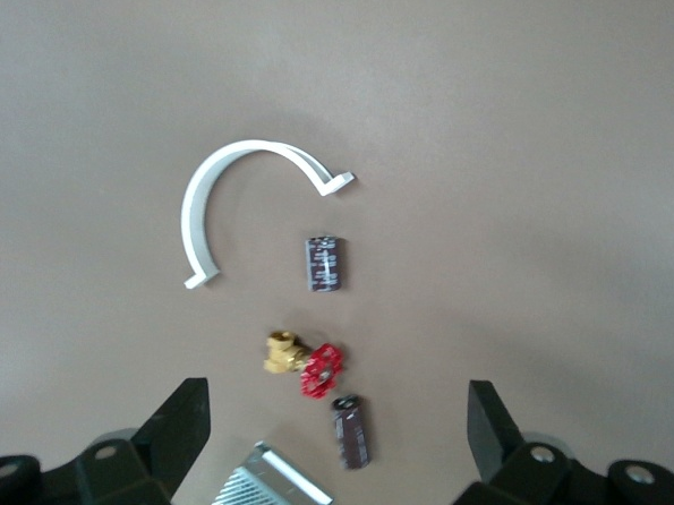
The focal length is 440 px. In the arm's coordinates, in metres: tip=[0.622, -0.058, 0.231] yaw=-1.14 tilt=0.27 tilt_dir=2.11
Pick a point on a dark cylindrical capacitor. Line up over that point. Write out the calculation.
Dark cylindrical capacitor: at (351, 431)
Where the gripper would land: (424, 277)
Offset right in the picture ~ -0.065 m
Offset up in the picture ~ -0.145 m
Picture right, in the arm's axes = (cos(yaw), sin(yaw)) = (cos(-1.14), sin(-1.14)) = (0.418, -0.909)
Picture up, in the arm's axes = (-sin(yaw), cos(yaw)) = (0.909, 0.418)
Move = offset right * picture right + offset up * picture up = -0.065 * (0.418, -0.909) + (-0.145) * (0.909, 0.418) = (-0.159, -0.002) m
Goal = tip + move = (0.622, -0.058) + (-0.159, -0.002) = (0.463, -0.060) m
Length of the move = sqrt((-0.159)**2 + (-0.002)**2) = 0.159 m
Already lined up (within 0.02 m)? 0.159 >= 0.02, so no
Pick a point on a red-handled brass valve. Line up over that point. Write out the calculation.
Red-handled brass valve: at (308, 366)
Where the gripper would land: (424, 277)
Offset right in the picture ~ -0.097 m
Offset up in the picture ~ -0.075 m
Picture right, in the arm's axes = (cos(yaw), sin(yaw)) = (cos(-1.14), sin(-1.14)) = (0.418, -0.909)
Picture up, in the arm's axes = (-sin(yaw), cos(yaw)) = (0.909, 0.418)
Move = offset right * picture right + offset up * picture up = -0.097 * (0.418, -0.909) + (-0.075) * (0.909, 0.418) = (-0.109, 0.057) m
Goal = tip + move = (0.622, -0.058) + (-0.109, 0.057) = (0.513, -0.001) m
Length of the move = sqrt((-0.109)**2 + 0.057**2) = 0.123 m
Already lined up (within 0.02 m)? 0.123 >= 0.02, so no
